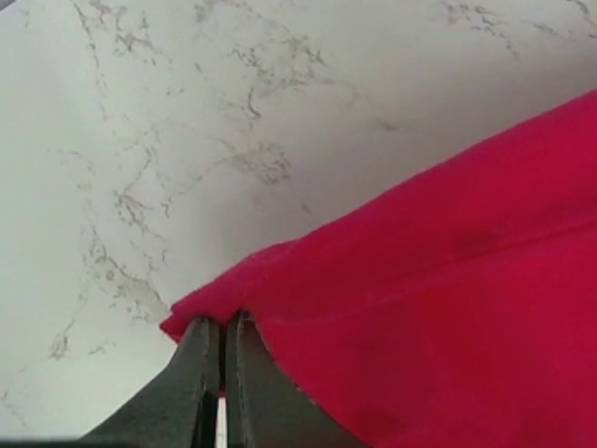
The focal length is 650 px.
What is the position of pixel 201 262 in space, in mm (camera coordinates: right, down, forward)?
(-44, 18, 293)

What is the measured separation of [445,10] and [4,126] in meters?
0.21

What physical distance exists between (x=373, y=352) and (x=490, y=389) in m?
0.05

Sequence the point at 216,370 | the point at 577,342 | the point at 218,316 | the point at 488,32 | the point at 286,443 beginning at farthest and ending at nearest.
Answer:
1. the point at 488,32
2. the point at 577,342
3. the point at 218,316
4. the point at 216,370
5. the point at 286,443

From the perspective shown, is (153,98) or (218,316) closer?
(218,316)

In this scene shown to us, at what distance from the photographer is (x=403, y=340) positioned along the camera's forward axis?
25.9cm

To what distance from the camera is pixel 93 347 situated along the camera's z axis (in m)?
0.30

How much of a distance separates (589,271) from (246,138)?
0.492 feet

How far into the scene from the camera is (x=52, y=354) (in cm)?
29.8

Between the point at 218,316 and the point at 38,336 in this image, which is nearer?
the point at 218,316

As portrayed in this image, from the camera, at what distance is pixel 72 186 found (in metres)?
0.30

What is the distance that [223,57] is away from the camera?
29.5cm

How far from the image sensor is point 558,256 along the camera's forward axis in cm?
26.0

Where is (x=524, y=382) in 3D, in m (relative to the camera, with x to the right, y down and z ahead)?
(0.088, 0.062, 0.262)

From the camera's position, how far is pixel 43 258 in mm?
300

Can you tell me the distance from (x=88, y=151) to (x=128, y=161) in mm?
21

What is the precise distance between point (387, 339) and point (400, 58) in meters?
0.12

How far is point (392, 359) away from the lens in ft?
0.85

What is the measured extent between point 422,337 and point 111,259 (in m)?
0.14

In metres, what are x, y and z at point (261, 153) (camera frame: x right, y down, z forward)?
(-0.017, -0.031, 0.292)

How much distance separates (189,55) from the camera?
29.7cm

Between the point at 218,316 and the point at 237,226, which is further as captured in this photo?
the point at 237,226

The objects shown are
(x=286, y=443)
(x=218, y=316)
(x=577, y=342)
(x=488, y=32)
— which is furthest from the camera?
(x=488, y=32)
